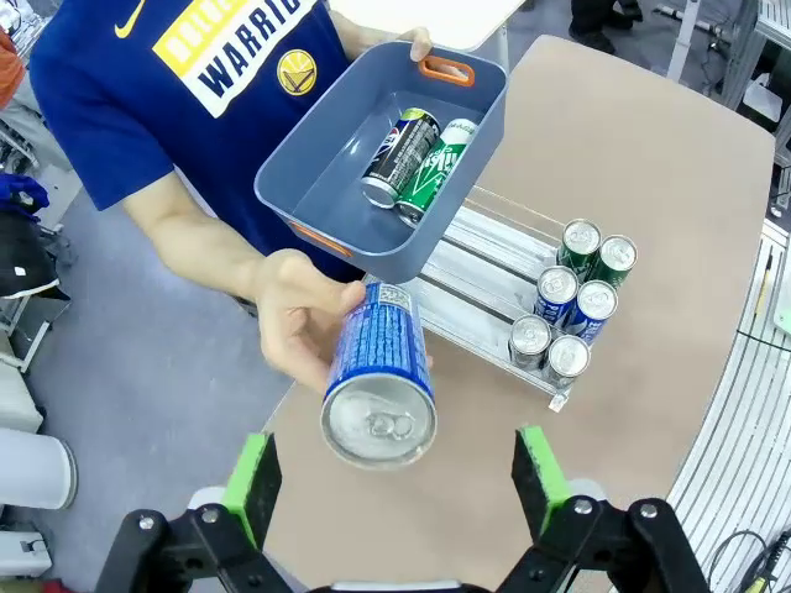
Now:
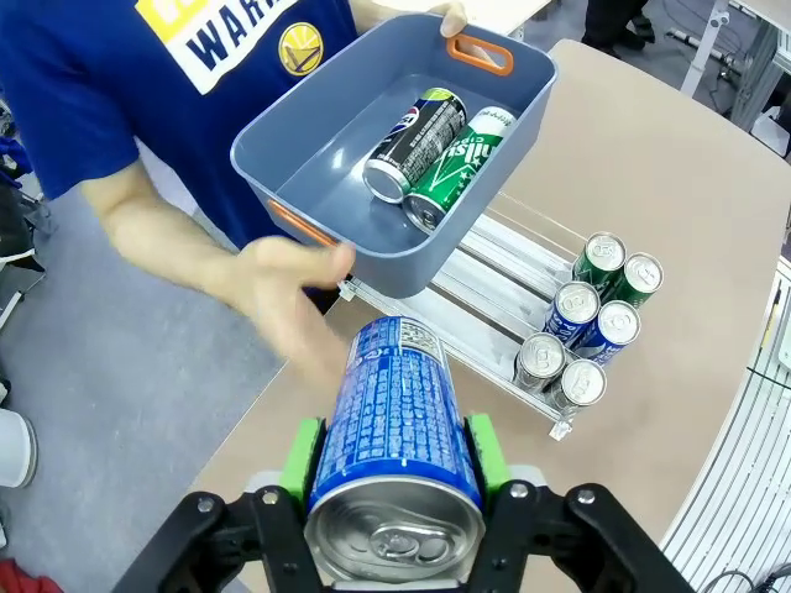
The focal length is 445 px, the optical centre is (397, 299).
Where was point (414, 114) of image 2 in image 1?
[395, 134]
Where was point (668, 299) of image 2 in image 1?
[650, 274]
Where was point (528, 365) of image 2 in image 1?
[517, 344]
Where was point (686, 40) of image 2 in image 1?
[673, 15]
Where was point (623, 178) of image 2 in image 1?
[603, 164]
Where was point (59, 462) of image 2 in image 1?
[98, 480]
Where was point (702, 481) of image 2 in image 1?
[705, 444]
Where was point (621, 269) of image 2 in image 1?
[596, 252]
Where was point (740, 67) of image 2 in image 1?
[729, 36]
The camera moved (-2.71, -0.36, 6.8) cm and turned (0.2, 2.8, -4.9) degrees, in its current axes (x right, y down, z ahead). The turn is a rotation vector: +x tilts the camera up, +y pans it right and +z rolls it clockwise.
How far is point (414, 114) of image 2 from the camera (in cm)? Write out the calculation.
Match in image 1: (395, 134)
Lens distortion: too large to triangulate
Estimated depth ≈ 40.5 cm
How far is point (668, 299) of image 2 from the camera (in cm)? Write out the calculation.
Match in image 1: (650, 274)
Lens distortion: too large to triangulate
Estimated depth ≈ 59.5 cm
